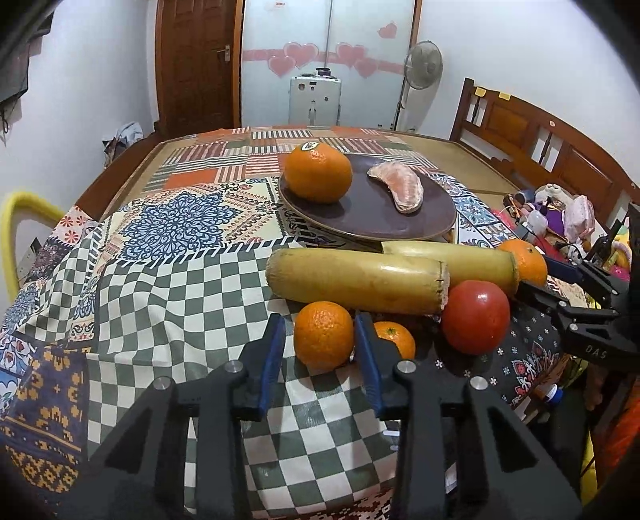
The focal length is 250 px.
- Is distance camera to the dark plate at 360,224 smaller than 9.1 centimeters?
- No
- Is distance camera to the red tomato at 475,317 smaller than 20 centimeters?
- Yes
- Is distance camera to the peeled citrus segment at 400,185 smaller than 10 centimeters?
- No
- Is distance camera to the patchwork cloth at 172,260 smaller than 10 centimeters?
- No
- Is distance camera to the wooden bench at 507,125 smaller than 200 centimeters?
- Yes
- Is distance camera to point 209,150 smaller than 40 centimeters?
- No
